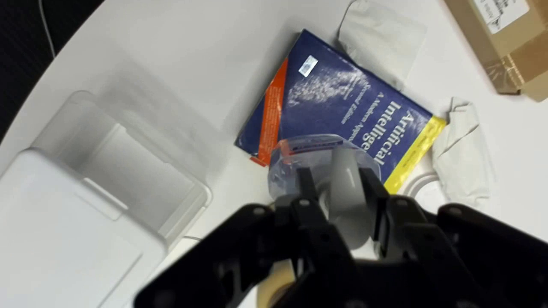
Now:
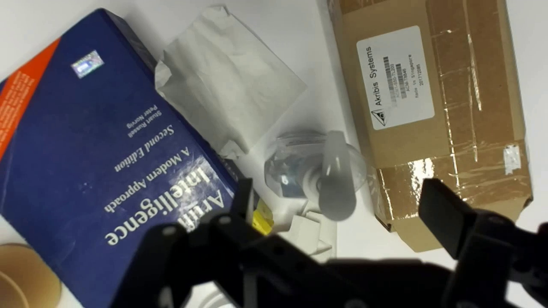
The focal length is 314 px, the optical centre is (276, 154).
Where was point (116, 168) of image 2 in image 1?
[342, 122]
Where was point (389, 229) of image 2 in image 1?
[519, 93]
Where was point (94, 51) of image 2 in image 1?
[310, 56]
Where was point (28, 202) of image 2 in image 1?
hidden
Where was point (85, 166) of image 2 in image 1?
[324, 127]
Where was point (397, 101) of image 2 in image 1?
[502, 10]
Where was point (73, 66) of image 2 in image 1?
[300, 70]
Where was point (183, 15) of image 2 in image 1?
[336, 14]
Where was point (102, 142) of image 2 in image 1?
[330, 109]
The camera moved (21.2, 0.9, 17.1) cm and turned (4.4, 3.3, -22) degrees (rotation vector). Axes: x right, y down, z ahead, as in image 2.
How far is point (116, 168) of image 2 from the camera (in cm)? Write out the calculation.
Same point in image 1: (342, 122)
Lens distortion: small
Without the rotation = (342, 122) rotated by (-4.4, -3.3, 22) degrees = (326, 169)
Shift in x = 326 - 116 = 210 px
Pixels from centre = 326 - 276 = 50 px
Depth = (focal length × move right - pixels from centre × move ahead) / shift = (314 × 21.2 - 50 × 17.1) / 210 = (6656.8 - 855) / 210 = 5801.8 / 210 = 27.6 cm
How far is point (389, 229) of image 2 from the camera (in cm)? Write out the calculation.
Same point in image 1: (519, 93)
Lens distortion: small
Without the rotation = (519, 93) rotated by (-4.4, -3.3, 22) degrees = (492, 207)
Shift in x = 492 - 389 = 103 px
Pixels from centre = 492 - 276 = 216 px
Depth = (focal length × move right - pixels from centre × move ahead) / shift = (314 × 21.2 - 216 × 17.1) / 103 = (6656.8 - 3693.6) / 103 = 2963.2 / 103 = 28.8 cm
